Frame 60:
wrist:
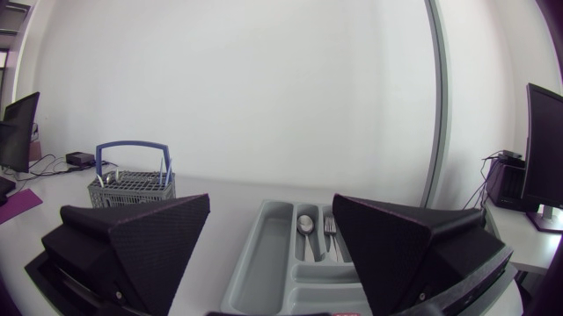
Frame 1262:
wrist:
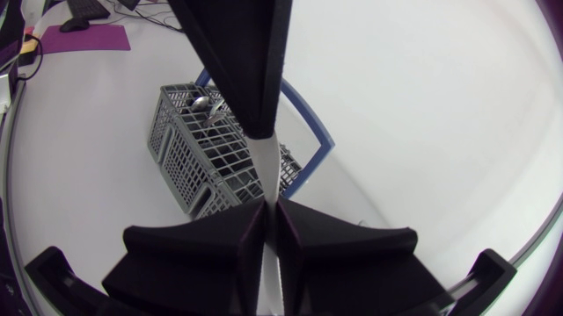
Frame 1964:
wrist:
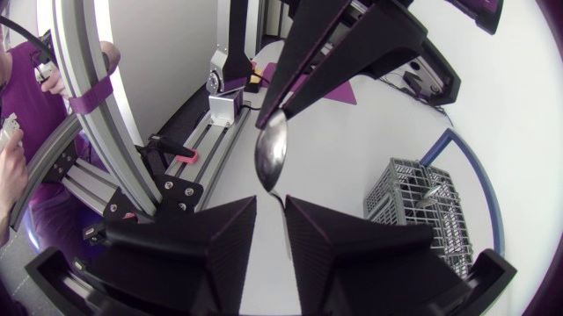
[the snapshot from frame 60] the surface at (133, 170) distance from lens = 0.871 metres
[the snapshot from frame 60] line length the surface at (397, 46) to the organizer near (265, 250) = 0.951 metres
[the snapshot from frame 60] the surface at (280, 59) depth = 0.750 metres
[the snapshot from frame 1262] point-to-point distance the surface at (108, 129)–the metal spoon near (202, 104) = 0.194 metres
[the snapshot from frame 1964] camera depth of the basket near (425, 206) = 0.205 metres
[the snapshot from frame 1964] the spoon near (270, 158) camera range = 0.083 metres
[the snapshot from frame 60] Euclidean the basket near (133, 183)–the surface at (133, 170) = 0.646 metres
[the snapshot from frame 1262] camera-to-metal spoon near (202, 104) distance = 0.258 metres
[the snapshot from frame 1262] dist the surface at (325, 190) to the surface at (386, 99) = 0.388 metres
